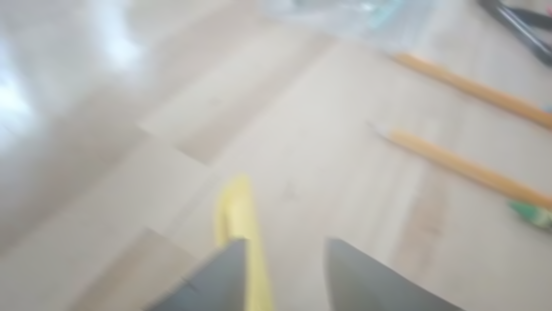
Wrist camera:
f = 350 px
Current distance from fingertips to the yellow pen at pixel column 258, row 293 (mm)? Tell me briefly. 20 mm from the fingertips.
